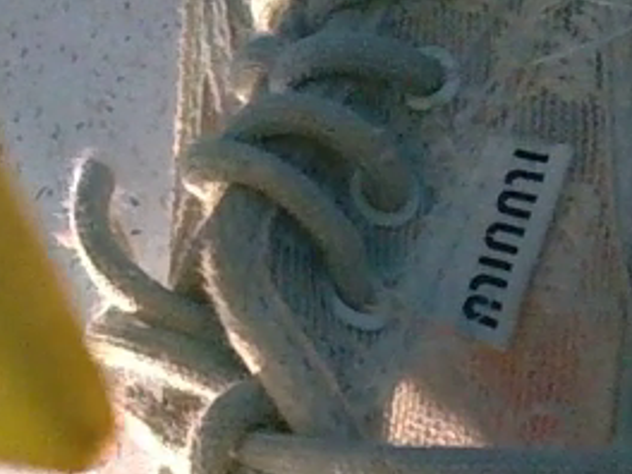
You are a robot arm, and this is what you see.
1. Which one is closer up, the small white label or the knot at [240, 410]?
The knot
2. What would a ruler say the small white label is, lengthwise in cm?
Roughly 2.5 centimeters
